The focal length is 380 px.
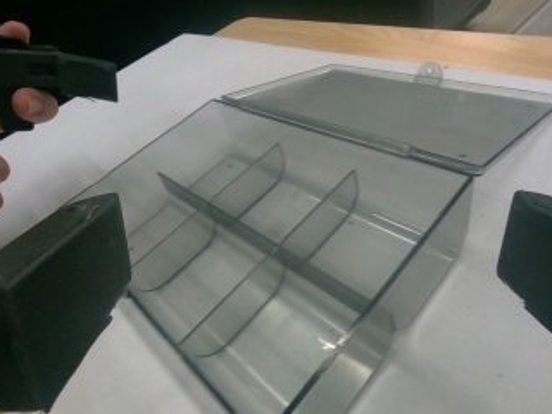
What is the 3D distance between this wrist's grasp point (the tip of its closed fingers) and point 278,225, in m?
0.108

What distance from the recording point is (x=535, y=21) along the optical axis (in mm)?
1552

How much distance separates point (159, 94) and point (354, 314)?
0.350 metres

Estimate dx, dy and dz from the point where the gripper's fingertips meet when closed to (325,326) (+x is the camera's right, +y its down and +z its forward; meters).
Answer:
(0.010, 0.047, 0.055)

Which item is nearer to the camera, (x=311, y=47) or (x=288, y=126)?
(x=288, y=126)

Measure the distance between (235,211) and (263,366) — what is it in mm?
95

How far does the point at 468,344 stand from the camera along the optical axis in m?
0.147

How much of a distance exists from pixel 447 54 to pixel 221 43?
27.3 cm

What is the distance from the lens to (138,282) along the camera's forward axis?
220mm

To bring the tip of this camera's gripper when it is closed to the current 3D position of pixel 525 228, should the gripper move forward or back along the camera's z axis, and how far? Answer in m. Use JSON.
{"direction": "back", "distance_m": 0.040}

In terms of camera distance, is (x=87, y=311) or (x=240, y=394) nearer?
(x=87, y=311)

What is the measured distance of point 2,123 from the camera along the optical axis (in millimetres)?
238

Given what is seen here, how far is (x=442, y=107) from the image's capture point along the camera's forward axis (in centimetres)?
25.1

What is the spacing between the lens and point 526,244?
72 mm

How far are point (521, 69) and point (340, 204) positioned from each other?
22.0 centimetres

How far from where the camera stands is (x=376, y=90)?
0.291 meters

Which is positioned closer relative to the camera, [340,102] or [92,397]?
[92,397]

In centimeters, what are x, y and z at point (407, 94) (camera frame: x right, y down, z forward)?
(9.9, -8.5, 27.7)

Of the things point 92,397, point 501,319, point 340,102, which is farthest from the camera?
point 340,102

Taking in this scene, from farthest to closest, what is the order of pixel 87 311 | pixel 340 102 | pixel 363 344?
pixel 340 102
pixel 363 344
pixel 87 311

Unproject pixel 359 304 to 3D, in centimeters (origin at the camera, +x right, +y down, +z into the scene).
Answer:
(3.4, 4.0, 15.2)

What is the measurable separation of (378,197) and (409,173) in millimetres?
29

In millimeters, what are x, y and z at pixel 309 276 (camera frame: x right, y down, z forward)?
(15, 32, 171)

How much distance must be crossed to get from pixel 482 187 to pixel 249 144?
15.0 centimetres

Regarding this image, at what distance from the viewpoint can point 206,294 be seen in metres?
0.200

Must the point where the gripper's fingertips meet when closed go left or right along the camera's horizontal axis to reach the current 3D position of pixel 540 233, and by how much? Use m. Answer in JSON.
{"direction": "right", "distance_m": 0.038}

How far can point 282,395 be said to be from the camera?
15.1 centimetres
